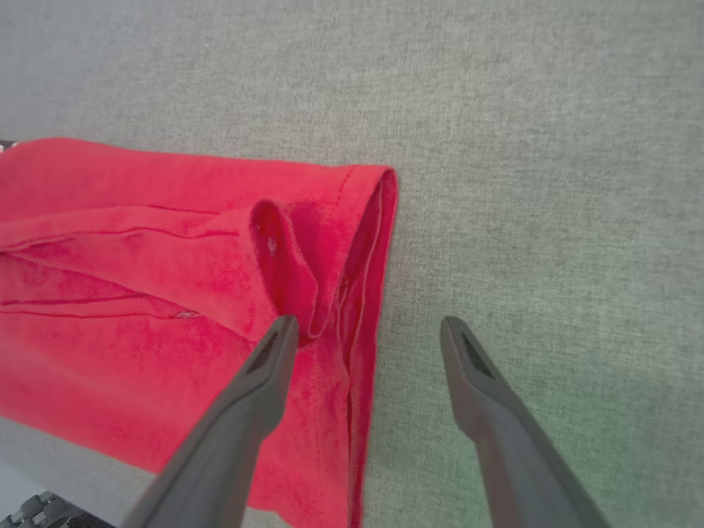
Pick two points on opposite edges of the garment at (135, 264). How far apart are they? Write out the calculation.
True size: about 13.9 cm
Edge pixels: (117, 458), (147, 151)
Size in pixels = sqrt((147 - 117)^2 + (458 - 151)^2) = 308 px
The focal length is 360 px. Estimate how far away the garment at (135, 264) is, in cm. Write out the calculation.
Distance from the camera = focal length * true size / size in pixels = 360 * 13.9 / 308 = 16.2 cm
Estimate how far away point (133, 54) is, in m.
0.196
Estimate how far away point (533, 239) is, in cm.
12.2
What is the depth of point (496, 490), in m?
0.068
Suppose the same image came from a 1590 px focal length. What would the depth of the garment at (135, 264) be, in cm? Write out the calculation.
Distance from the camera = focal length * true size / size in pixels = 1590 * 13.9 / 308 = 71.8 cm
